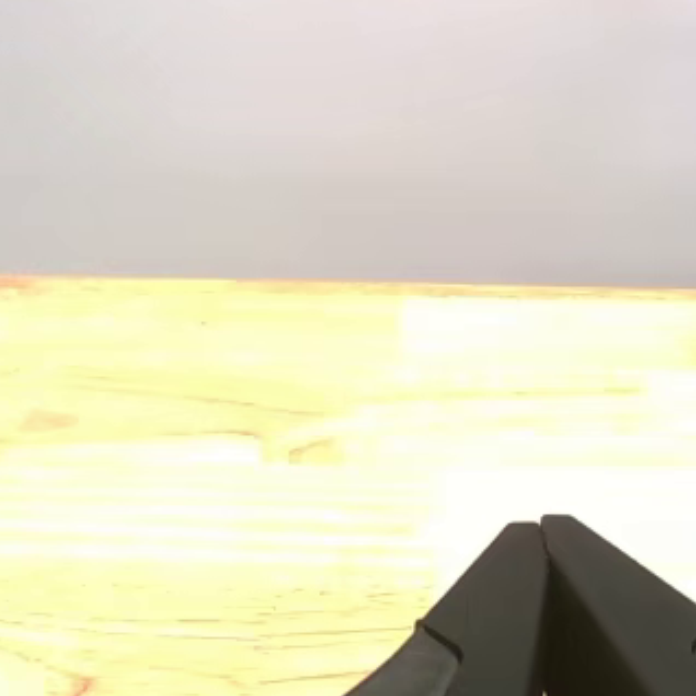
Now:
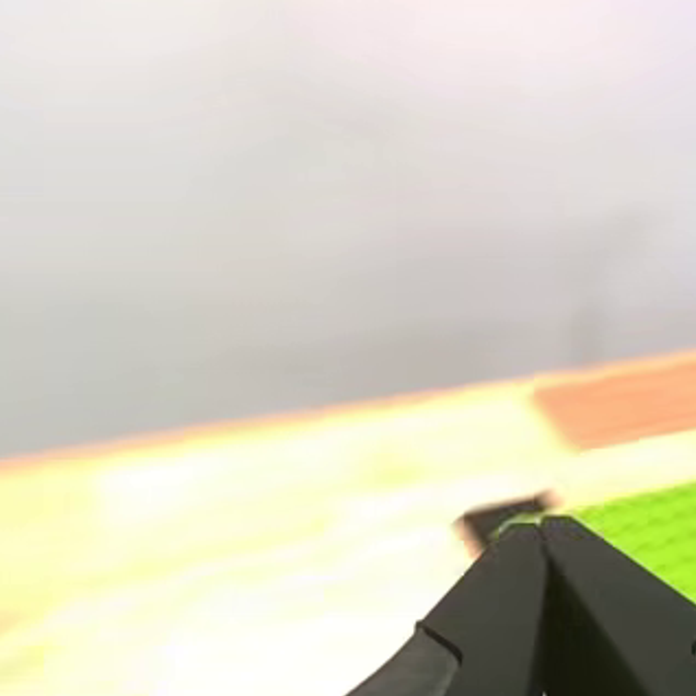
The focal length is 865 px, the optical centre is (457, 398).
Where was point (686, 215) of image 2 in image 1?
out of view
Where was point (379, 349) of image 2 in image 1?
[664, 286]
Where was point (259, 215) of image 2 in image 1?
[568, 125]
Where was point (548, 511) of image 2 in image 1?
out of view
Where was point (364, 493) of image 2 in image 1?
[674, 370]
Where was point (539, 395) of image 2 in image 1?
out of view
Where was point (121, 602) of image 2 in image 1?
[416, 420]
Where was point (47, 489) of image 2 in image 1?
[353, 312]
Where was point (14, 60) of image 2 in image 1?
out of view
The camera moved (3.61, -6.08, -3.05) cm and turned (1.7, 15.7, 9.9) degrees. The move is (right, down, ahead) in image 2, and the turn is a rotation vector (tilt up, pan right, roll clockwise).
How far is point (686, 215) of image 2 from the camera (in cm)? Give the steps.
Same point in image 1: out of view, so can't triangulate
Estimated depth ≈ 122.7 cm
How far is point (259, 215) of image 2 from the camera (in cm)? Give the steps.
Same point in image 1: (568, 125)
Lens distortion: small
Corrected for the turn = (568, 125) rotated by (-1.7, -15.7, -9.9) degrees = (284, 156)
Parallax in y = 156 - 215 = -59 px
Pixels from centre = 156 - 398 = -242 px
Depth = (focal length × move down - pixels from centre × move ahead) / parallax = (865 × (-6.08) - (-242) × (-3.05)) / (-59) = (-5259.2 - 738.1) / (-59) = -5997.3 / (-59) = 101.6 cm
